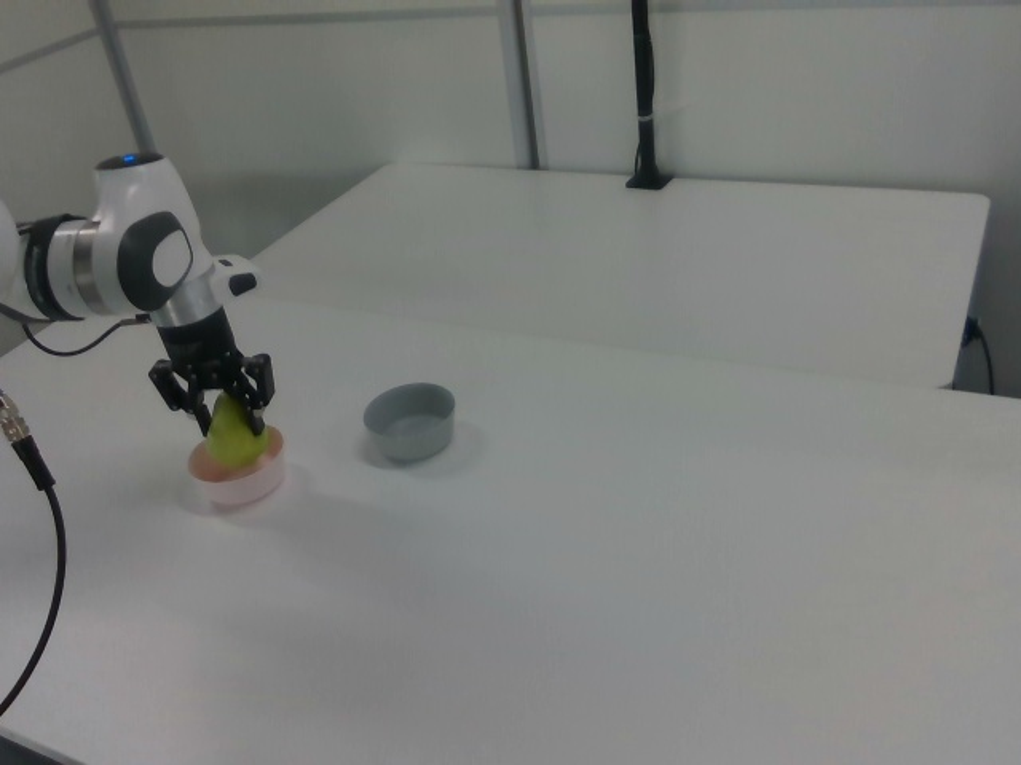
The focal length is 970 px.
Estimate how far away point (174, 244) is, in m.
0.96
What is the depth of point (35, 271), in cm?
92.3
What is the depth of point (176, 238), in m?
0.96
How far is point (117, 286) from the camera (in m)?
0.92
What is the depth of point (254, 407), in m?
1.15
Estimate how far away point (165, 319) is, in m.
1.05
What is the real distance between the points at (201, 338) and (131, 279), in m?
0.17
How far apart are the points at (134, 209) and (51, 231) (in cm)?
8.1
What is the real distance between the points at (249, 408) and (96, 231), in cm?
29.9
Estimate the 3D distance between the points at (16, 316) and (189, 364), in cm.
18.6
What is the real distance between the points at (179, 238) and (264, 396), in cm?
23.4
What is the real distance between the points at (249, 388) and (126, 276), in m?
0.27
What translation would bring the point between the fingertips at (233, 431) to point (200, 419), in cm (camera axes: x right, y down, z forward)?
-3.5, -1.4, -1.9
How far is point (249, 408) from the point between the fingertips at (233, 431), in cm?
5.7
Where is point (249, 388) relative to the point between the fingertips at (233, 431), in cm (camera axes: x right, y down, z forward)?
2.8, -5.3, -3.2
